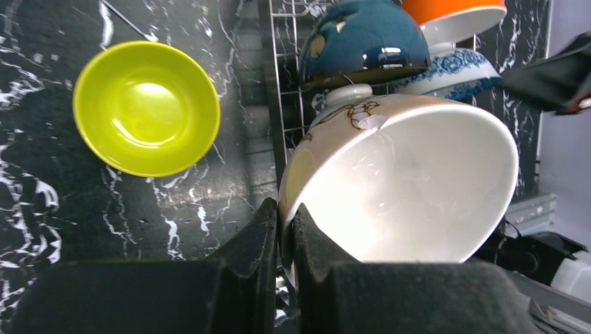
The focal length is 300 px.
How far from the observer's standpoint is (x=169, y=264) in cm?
3.4

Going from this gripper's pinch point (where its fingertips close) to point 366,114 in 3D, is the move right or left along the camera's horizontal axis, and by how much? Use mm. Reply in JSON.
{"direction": "right", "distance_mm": 33}

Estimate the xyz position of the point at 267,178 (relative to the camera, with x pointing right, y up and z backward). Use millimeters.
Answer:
(-28, -10, -367)

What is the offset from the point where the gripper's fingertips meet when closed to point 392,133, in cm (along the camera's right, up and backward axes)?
(5.9, 3.8, -1.7)

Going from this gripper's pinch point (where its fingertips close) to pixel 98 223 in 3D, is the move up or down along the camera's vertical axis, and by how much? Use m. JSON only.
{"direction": "down", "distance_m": 0.035}

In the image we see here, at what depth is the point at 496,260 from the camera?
19.30 inches

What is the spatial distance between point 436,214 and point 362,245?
0.158ft

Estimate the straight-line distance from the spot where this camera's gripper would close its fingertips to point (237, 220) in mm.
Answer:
220

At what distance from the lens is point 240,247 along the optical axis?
0.09 meters

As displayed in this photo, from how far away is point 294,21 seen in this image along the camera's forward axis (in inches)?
13.93

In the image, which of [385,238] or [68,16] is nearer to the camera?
[385,238]

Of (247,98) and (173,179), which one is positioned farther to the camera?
(247,98)

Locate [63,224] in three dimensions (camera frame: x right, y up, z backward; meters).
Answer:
(-0.214, -0.051, -0.281)

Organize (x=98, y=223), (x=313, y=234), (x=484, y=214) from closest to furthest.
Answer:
(x=313, y=234)
(x=484, y=214)
(x=98, y=223)

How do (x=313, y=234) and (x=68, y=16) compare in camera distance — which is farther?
(x=68, y=16)

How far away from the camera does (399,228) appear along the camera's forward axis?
0.19 meters

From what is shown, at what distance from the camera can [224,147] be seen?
0.34 meters

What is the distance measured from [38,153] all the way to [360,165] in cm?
28.0

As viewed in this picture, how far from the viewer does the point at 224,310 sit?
1.50 inches

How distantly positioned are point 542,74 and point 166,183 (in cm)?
44.9

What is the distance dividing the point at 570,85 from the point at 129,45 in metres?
0.46

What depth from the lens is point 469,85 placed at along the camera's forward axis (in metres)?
0.34

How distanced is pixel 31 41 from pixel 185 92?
0.423ft

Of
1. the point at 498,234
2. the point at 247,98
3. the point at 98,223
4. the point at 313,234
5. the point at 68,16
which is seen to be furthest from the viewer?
the point at 498,234

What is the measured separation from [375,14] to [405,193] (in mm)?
150

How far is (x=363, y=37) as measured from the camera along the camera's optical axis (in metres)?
0.24

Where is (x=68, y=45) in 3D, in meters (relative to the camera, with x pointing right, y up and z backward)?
(-0.196, 0.111, -0.264)
